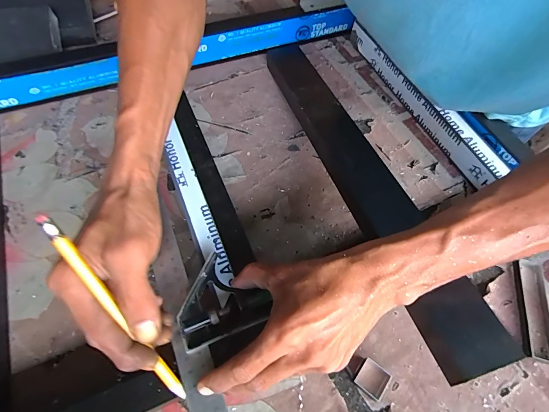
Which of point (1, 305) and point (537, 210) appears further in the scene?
point (1, 305)

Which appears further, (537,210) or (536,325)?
(536,325)

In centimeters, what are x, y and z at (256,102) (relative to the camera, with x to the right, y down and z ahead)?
(-2.5, -14.7, 45.1)

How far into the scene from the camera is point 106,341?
19.5 cm

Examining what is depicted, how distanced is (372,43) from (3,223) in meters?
0.533

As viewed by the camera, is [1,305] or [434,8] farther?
[1,305]

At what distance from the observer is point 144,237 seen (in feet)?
0.661

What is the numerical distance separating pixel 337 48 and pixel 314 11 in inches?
2.63

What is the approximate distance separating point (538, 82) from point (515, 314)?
9.29 inches

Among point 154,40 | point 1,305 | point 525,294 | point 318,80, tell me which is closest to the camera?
point 154,40

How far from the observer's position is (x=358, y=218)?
31.8 centimetres

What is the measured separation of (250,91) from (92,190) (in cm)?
24.8

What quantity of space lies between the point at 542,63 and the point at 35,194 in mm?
475

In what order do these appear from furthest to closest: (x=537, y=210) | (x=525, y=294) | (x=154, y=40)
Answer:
(x=525, y=294) → (x=154, y=40) → (x=537, y=210)

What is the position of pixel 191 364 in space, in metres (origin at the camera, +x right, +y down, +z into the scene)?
(-0.063, 0.121, 0.241)

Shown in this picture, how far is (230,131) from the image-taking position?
424 millimetres

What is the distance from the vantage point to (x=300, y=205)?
376mm

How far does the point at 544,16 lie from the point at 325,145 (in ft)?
0.666

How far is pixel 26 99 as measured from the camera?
1.352 feet

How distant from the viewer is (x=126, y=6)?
254mm

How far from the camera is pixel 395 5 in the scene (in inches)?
9.39

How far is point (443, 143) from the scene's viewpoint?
416mm

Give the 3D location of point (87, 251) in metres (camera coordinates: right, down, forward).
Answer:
(-0.115, 0.028, 0.194)
